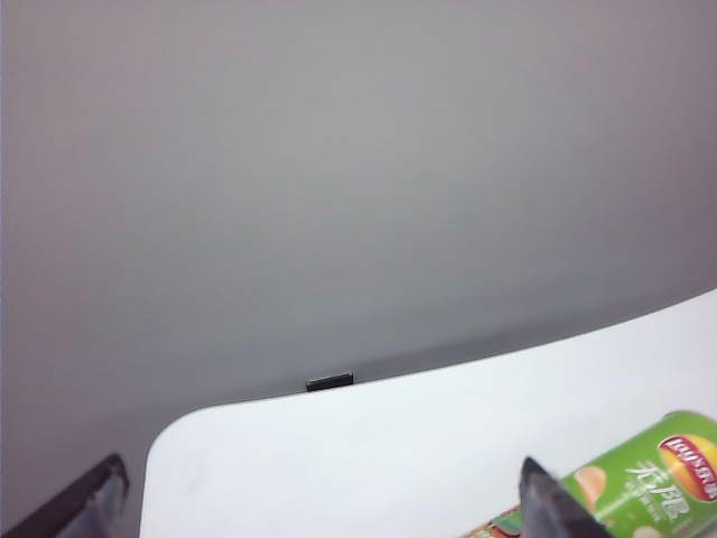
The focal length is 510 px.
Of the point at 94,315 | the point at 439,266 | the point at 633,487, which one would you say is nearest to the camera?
the point at 633,487

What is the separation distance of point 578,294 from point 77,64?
0.845m

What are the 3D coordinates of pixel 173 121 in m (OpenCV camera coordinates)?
(-0.230, -0.176, 0.604)

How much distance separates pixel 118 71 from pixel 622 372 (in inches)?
24.12

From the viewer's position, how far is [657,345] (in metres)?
0.518

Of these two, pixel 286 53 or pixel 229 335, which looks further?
pixel 229 335

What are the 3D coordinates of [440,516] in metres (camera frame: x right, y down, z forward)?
(0.051, 0.174, 0.361)

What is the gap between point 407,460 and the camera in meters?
0.408

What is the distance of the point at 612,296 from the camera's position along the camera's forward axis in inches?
38.01

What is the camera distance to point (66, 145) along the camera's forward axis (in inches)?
23.02

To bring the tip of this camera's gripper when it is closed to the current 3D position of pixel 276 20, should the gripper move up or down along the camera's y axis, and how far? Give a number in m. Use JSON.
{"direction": "up", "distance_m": 0.323}

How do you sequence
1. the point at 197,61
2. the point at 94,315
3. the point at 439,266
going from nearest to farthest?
the point at 197,61
the point at 94,315
the point at 439,266

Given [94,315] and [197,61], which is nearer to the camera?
[197,61]

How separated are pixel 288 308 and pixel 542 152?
17.85 inches

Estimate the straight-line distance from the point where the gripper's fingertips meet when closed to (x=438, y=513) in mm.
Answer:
306

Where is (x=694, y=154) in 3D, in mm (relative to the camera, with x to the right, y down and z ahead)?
(543, -194, 851)

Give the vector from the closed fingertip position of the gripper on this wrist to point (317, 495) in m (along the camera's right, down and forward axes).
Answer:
(-0.029, 0.131, 0.288)

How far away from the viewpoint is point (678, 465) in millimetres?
313

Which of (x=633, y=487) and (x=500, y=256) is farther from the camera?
(x=500, y=256)

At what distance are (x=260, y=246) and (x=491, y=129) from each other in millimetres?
368

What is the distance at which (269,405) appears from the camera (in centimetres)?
47.4

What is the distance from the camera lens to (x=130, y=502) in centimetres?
87.7

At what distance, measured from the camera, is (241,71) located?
59.8 centimetres

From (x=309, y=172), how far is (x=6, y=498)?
715 mm

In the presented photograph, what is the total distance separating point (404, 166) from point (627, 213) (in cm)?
42.6

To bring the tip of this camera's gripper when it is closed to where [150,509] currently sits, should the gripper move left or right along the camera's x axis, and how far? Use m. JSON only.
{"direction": "left", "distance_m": 0.152}

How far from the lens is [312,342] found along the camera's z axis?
828mm
